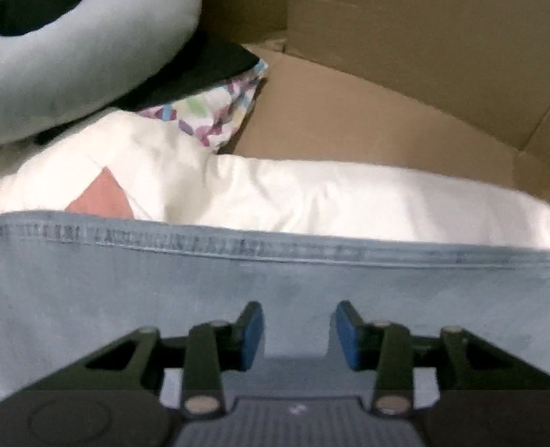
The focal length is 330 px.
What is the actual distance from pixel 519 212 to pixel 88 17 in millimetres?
339

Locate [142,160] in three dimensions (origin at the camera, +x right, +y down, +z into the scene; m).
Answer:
(-0.090, -0.042, 0.204)

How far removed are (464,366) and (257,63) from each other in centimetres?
27.8

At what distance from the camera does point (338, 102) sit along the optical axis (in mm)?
285

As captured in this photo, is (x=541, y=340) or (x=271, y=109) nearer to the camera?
(x=541, y=340)

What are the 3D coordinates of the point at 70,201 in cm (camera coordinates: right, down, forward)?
(-13.6, -1.4, 18.3)

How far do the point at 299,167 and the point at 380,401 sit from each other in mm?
175

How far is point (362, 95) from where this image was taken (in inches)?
11.36

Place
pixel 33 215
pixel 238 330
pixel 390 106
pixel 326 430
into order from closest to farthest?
pixel 326 430, pixel 238 330, pixel 33 215, pixel 390 106

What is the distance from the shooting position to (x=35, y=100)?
153 millimetres

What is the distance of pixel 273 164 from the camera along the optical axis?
0.715 ft

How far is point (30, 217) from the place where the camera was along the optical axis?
155 millimetres

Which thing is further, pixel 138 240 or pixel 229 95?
pixel 229 95

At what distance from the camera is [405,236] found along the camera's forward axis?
19.2cm

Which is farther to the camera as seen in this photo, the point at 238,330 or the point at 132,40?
the point at 132,40

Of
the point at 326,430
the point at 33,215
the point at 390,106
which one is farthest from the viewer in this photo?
the point at 390,106

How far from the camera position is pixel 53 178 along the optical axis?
18.3 cm

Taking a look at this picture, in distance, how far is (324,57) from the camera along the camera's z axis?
1.054ft

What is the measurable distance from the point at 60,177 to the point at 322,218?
178 mm

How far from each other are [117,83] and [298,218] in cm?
15.7

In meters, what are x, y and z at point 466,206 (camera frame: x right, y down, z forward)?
(0.133, -0.012, 0.198)

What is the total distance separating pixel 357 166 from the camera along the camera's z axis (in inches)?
8.41

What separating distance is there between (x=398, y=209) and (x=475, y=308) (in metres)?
0.081
